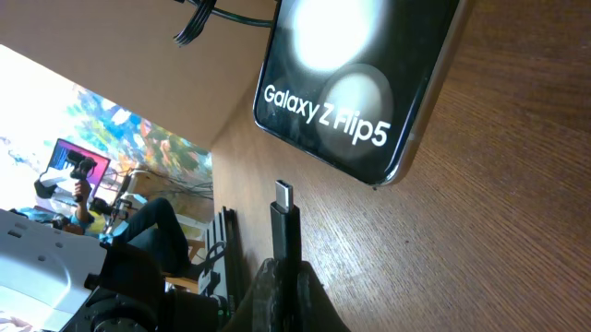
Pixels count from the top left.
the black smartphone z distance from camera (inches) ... 3.5
